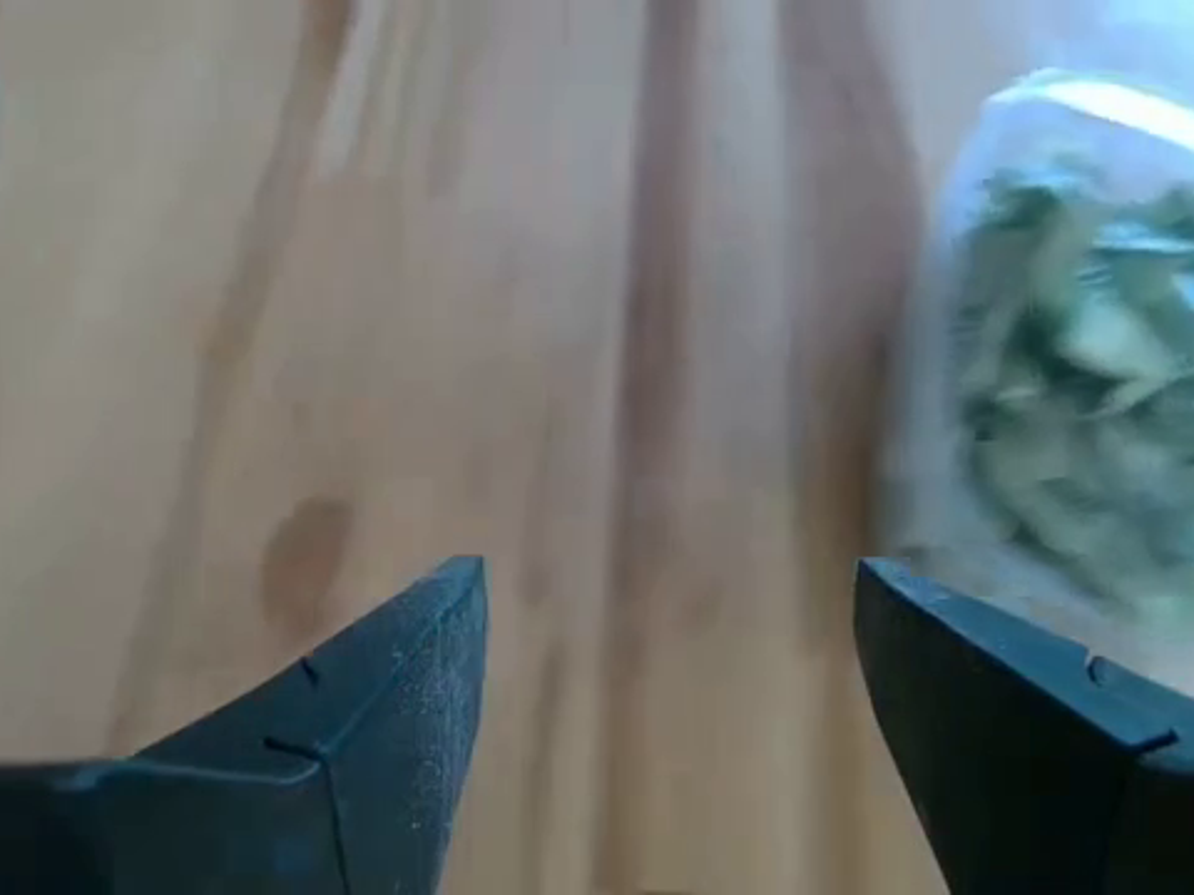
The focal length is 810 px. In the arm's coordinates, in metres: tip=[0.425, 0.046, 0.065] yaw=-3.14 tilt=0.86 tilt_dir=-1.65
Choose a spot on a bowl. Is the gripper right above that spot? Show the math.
Bowl: pixel (1143, 371)
Spot straight below the gripper: (621, 694)
Error right in the image ≈ 0.104 m
Error up in the image ≈ 0.058 m
Image right, in the arm's axes = (cos(yaw), sin(yaw)) = (cos(-3.14), sin(-3.14)) = (-1.000, -0.002)
Image up, in the arm's axes = (-sin(yaw), cos(yaw)) = (0.002, -1.000)
Move = error right * image right + error up * image up = 0.104 * (-1.000, -0.002) + 0.058 * (0.002, -1.000) = (-0.104, -0.058) m
New position = tip + move = (0.425, 0.046) + (-0.104, -0.058) = (0.321, -0.012) m
Distance to move = sqrt((-0.104)^2 + (-0.058)^2) = 0.119 m
Lined up (within 0.02 m)? 0.119 >= 0.02, so no
